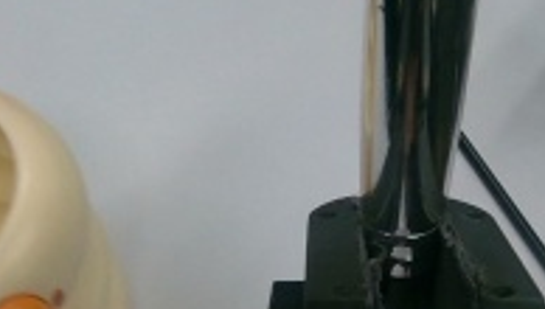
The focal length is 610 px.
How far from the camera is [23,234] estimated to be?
155 millimetres

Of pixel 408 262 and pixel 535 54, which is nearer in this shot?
pixel 408 262

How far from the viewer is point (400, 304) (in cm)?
9.2

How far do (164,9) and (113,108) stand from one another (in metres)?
0.07

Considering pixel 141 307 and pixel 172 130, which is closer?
pixel 141 307

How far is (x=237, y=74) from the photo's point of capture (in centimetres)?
32.8

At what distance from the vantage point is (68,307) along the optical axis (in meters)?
0.17

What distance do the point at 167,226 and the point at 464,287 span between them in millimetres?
205

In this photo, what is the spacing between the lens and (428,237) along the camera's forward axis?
9.0cm

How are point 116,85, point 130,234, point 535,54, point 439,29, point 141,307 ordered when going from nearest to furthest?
point 439,29 < point 141,307 < point 130,234 < point 116,85 < point 535,54

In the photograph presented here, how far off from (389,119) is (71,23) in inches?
11.70

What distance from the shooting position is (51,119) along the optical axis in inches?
12.04

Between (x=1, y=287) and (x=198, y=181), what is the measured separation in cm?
14.2

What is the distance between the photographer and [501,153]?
30.4 cm

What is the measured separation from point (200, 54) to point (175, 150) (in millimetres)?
65

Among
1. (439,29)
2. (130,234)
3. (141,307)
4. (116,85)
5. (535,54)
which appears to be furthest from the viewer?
(535,54)

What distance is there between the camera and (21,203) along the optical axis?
159 millimetres

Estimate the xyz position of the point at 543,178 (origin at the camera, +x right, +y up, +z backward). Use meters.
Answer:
(0.137, -0.012, -0.295)

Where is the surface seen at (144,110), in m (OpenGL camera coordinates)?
(-0.061, 0.020, -0.311)

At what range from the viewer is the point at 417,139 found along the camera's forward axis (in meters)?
0.08

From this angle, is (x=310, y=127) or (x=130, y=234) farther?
(x=310, y=127)

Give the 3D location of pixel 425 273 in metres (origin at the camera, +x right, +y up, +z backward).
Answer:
(0.024, -0.019, -0.092)

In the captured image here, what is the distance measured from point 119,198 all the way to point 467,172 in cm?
16.5
